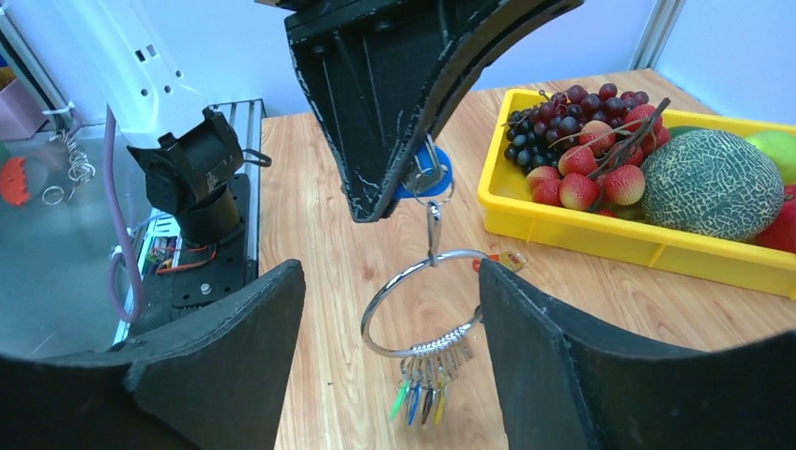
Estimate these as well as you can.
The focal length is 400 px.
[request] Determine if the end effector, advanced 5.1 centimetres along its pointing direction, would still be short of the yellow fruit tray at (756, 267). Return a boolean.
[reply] true
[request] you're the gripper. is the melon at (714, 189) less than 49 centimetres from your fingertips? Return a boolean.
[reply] true
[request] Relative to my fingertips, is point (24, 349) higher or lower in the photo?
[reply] lower
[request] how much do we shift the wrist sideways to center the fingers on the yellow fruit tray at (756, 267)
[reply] right by 34.5 centimetres
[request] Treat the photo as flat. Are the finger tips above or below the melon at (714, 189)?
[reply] below
